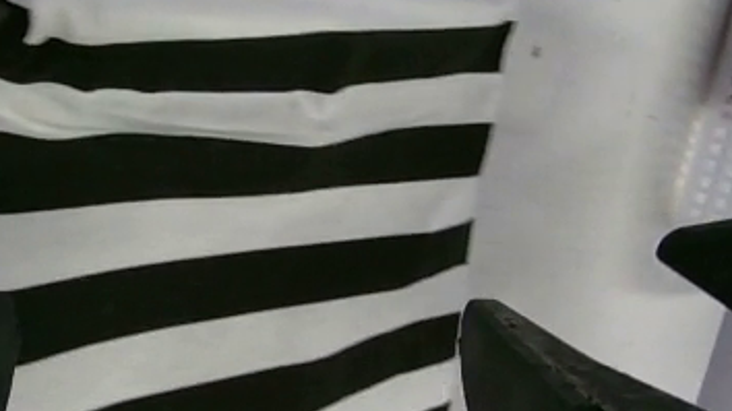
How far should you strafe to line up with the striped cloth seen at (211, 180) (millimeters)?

left by 11 millimeters

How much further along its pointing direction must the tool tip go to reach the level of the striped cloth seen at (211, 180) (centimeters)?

about 8 centimeters

